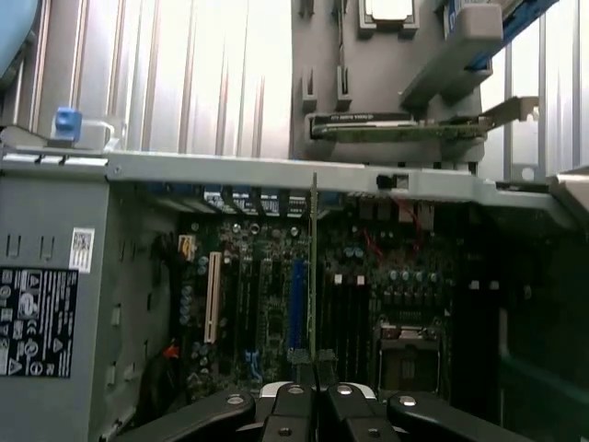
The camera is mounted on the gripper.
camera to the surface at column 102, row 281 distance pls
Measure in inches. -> 8.7
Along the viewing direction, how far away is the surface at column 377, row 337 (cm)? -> 35.9
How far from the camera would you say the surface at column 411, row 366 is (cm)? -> 35.9
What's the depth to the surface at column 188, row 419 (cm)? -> 8.1
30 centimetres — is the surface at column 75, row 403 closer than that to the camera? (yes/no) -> yes
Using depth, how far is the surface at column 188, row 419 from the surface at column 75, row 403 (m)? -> 0.178
